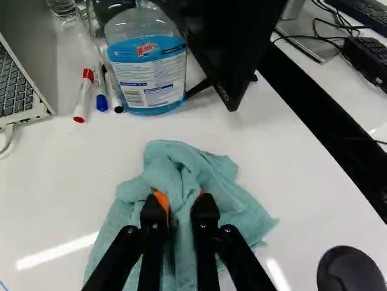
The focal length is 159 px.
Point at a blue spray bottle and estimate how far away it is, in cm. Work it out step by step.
Location: (147, 69)
Endpoints: (106, 55), (186, 55)
Apparent size = 186 - 106 = 80 px
Actual size ≈ 9.7 cm
Distance from the camera = focal length × actual size / apparent size = 159 × 9.7 / 80 = 19.3 cm
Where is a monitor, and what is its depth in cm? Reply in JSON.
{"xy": [227, 43], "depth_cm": 18.3}
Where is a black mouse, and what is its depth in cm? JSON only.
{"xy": [351, 282], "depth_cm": 17.7}
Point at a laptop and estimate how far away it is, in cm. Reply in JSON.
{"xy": [7, 81], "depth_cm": 29.5}
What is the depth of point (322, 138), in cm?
28.2
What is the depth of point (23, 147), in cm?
25.0
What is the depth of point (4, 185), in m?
0.22
